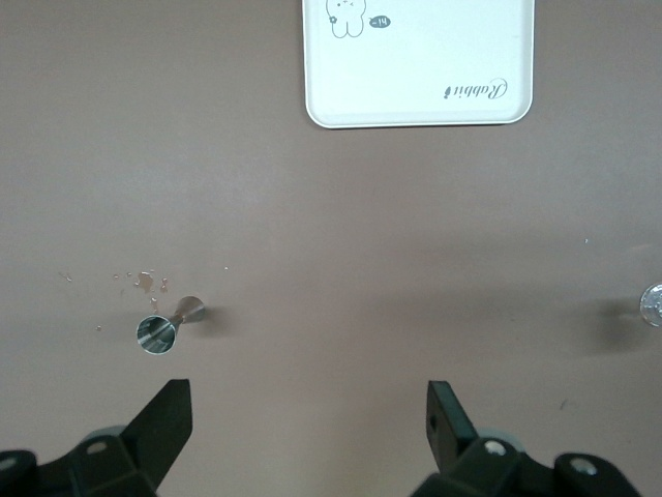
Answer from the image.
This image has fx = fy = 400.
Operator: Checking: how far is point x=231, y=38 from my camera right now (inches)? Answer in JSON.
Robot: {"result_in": 21.3}
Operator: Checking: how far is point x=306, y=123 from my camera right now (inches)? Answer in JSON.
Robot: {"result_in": 21.8}
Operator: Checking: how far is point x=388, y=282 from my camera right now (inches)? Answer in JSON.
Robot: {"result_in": 22.8}
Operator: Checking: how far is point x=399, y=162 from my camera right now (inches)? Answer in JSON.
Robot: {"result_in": 22.0}
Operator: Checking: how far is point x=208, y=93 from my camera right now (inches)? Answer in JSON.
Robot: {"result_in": 21.6}
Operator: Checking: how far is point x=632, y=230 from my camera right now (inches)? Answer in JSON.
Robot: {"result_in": 22.4}
